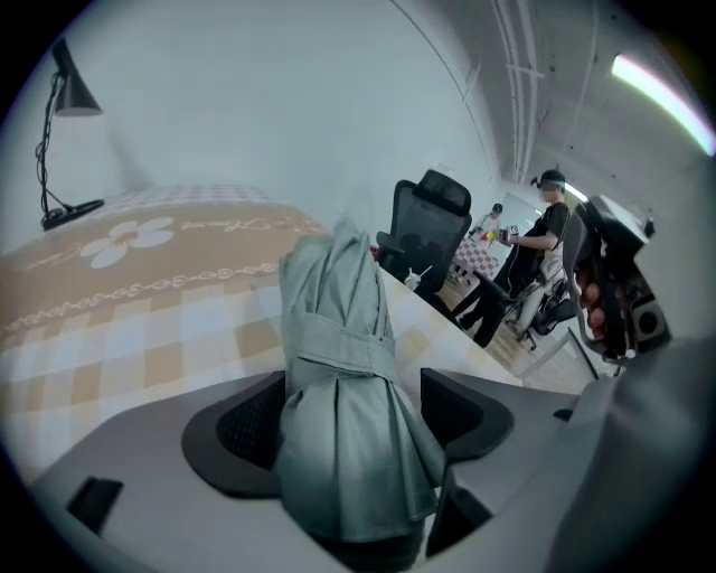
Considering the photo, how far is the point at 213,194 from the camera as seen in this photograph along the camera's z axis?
0.374m

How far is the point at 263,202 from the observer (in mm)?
422

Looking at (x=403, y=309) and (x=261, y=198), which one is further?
(x=261, y=198)

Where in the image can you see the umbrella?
(347, 369)

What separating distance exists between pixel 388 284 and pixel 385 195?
46.89 inches

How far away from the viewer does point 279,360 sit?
111 millimetres

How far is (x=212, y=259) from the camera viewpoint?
0.169 m

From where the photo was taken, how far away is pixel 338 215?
1.057 m

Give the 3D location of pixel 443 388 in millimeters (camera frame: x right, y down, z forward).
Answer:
(47, 56, 79)

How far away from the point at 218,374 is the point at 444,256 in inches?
42.41

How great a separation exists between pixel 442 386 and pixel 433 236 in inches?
38.80

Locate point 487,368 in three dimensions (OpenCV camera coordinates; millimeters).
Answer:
(161, 102, 168)

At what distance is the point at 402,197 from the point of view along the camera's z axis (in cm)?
84.2

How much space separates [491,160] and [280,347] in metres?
3.672

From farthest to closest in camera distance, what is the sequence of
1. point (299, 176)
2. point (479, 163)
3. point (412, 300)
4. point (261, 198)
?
1. point (479, 163)
2. point (299, 176)
3. point (261, 198)
4. point (412, 300)

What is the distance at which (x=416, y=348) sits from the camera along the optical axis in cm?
16.5

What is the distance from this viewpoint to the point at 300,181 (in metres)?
0.777

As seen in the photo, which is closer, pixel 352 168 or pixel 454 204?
pixel 454 204
